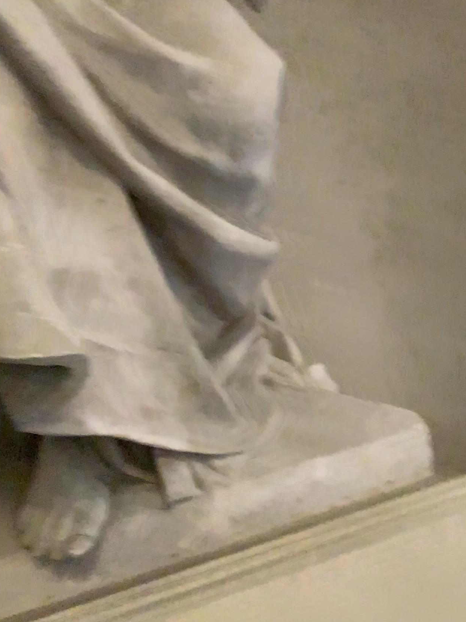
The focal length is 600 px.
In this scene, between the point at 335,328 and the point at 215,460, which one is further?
the point at 335,328

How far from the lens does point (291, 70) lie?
7.95ft

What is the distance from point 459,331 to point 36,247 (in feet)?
5.73

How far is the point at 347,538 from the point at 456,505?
0.30 meters

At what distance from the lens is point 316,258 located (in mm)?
2420

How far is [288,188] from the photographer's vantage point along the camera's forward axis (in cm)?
242

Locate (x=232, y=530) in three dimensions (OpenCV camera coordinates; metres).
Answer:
(0.00, 0.51, 1.39)

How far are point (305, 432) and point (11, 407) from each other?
0.81 metres

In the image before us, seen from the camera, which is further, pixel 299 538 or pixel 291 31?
pixel 291 31

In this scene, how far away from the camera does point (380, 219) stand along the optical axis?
2.35 m

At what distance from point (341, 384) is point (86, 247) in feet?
5.07

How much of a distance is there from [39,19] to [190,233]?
18.2 inches

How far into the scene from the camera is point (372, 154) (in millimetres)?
2349

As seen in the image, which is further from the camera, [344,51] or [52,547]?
[344,51]

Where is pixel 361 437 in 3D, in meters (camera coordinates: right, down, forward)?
(0.33, 0.33, 1.52)

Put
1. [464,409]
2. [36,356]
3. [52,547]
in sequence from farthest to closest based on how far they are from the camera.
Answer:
1. [464,409]
2. [52,547]
3. [36,356]

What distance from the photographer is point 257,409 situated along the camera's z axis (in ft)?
5.32

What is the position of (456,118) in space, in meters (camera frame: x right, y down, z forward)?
(0.82, -0.70, 2.19)

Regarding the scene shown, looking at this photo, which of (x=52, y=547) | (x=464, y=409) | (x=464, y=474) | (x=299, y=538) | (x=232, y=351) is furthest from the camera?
(x=464, y=409)

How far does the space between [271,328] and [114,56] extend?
3.62ft

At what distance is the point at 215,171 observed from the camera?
129cm

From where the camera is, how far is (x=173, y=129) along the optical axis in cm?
124

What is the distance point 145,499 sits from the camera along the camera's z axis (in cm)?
134
